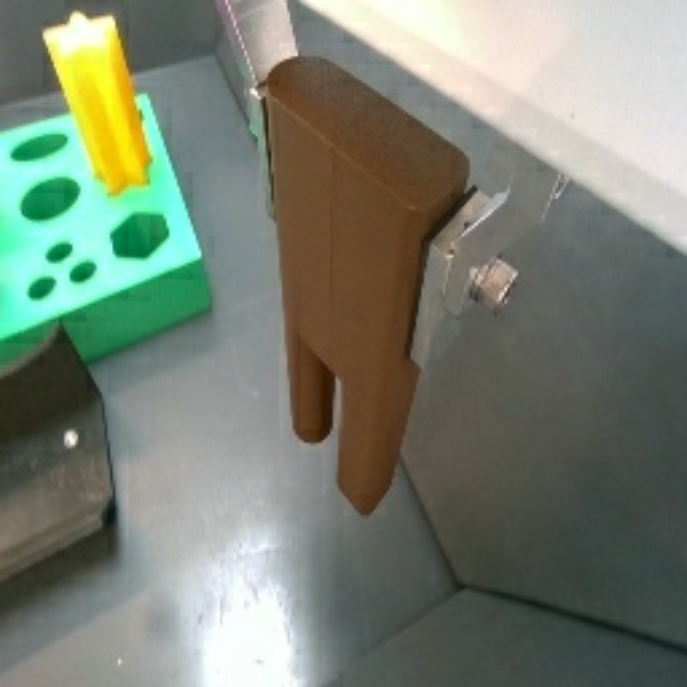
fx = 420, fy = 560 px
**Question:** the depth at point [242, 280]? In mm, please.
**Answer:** ~416 mm

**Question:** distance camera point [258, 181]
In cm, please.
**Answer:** ~49.0 cm

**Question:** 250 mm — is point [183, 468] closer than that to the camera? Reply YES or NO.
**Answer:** NO

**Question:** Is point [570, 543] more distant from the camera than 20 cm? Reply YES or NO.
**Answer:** YES

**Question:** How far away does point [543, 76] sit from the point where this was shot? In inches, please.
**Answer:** ~2.7 in

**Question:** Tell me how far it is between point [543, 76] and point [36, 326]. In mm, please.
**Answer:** ~367 mm

